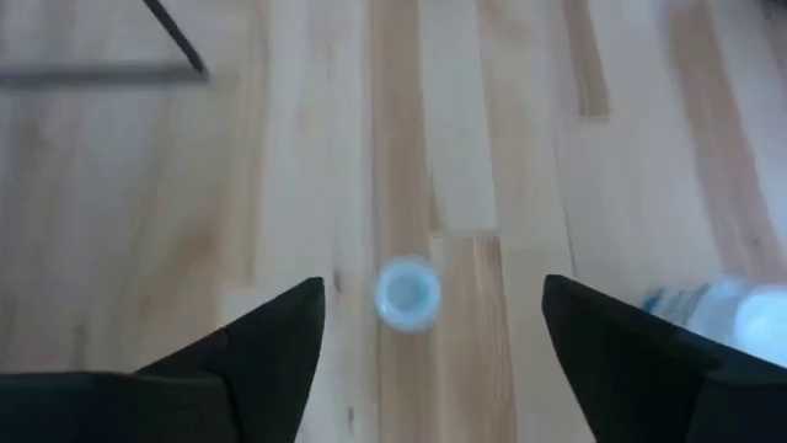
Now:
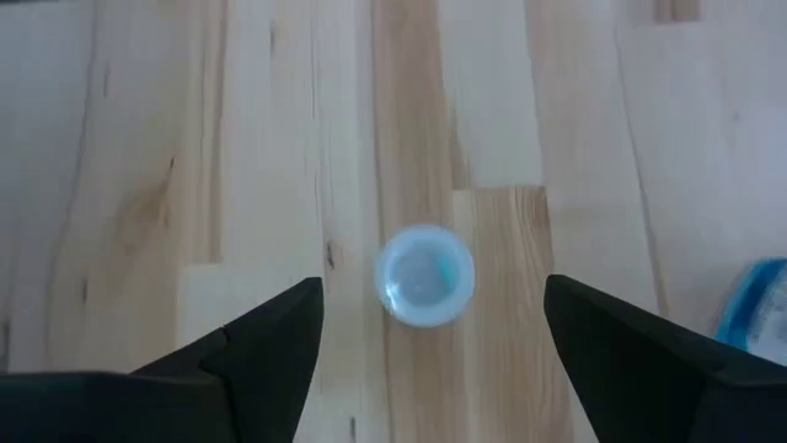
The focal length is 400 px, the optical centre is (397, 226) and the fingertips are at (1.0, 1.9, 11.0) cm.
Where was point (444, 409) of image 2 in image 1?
[421, 399]
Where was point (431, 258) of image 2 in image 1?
[413, 280]
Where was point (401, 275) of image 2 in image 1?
[393, 291]
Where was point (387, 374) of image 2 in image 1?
[378, 372]
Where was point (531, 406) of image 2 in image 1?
[486, 397]
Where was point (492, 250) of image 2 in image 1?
[459, 279]
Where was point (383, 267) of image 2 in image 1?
[378, 287]
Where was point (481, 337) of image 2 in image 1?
[450, 345]
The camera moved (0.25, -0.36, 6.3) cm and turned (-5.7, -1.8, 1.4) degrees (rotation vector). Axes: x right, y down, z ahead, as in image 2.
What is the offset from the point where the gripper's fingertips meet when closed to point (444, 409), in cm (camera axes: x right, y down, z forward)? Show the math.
In image 1: (421, 399)
Lens distortion: small
Corrected for the turn = (421, 399) rotated by (5.7, 1.8, -1.4) degrees = (436, 353)
Parallax in y = 353 - 409 = -56 px
Pixels from centre = 353 - 226 = 127 px
Depth = (focal length * move down - pixels from centre * move ahead) / parallax = (400 * (-0.36) - 127 * 6.3) / (-56) = (-144 - 800.1) / (-56) = -944.1 / (-56) = 16.9 cm
Right of the camera = (x - centre x) * depth / focal length = (444 - 397) * 16.9 / 400 = 2.0 cm
Down from the camera = (y - centre y) * depth / focal length = (409 - 226) * 16.9 / 400 = 7.7 cm
Offset = (right, down, depth) - fingertips = (2.0, 7.7, 16.9) - (1.0, 1.9, 11.0) = (1.0, 5.8, 5.9) cm
Between the fingers? no
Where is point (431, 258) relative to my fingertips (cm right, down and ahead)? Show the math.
In image 1: (413, 280)
Lens distortion: small
Corrected for the turn = (413, 280) rotated by (5.7, 1.8, -1.4) degrees = (426, 239)
Parallax in y = 239 - 258 = -19 px
Pixels from centre = 239 - 226 = 13 px
Depth = (focal length * move down - pixels from centre * move ahead) / parallax = (400 * (-0.36) - 13 * 6.3) / (-19) = (-144 - 81.9) / (-19) = -225.9 / (-19) = 11.9 cm
Right of the camera = (x - centre x) * depth / focal length = (431 - 397) * 11.9 / 400 = 1.0 cm
Down from the camera = (y - centre y) * depth / focal length = (258 - 226) * 11.9 / 400 = 1.0 cm
Offset = (right, down, depth) - fingertips = (1.0, 1.0, 11.9) - (1.0, 1.9, 11.0) = (0.0, -0.9, 0.9) cm
Between the fingers? maybe
